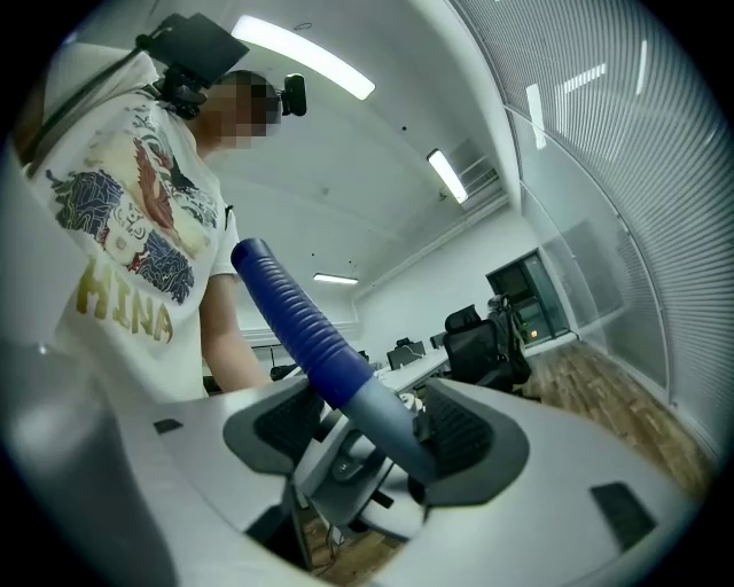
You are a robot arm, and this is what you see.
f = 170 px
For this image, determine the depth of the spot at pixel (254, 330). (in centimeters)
348.5 centimeters
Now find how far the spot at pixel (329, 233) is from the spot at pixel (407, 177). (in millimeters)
1910 millimeters
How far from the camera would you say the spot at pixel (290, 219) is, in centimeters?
286.9 centimeters
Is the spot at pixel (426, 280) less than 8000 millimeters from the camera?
Yes
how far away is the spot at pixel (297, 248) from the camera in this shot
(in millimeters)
3624 millimeters
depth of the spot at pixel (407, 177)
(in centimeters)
274.4 centimeters
